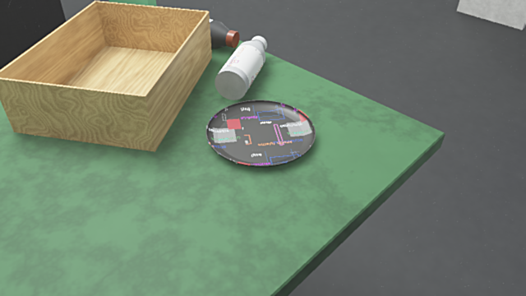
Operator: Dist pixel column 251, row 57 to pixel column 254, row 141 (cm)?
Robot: 17cm
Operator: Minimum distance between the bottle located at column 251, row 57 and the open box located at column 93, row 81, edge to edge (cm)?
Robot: 4cm
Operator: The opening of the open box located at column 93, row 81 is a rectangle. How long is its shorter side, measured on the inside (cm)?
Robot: 21cm
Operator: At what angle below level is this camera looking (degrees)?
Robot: 39°
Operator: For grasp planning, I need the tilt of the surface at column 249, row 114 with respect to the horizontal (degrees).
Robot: 2°
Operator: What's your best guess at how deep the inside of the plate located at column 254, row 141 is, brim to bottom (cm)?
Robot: 1cm
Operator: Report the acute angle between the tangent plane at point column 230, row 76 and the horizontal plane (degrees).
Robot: 89°
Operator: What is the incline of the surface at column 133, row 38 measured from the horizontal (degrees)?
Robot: 90°
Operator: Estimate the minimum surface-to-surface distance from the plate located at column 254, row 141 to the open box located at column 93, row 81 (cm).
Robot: 6cm
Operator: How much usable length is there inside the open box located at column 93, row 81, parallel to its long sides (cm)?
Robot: 28cm
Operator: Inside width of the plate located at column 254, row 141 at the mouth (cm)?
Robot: 15cm
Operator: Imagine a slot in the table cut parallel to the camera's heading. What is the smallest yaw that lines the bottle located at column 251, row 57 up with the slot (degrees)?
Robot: 15°
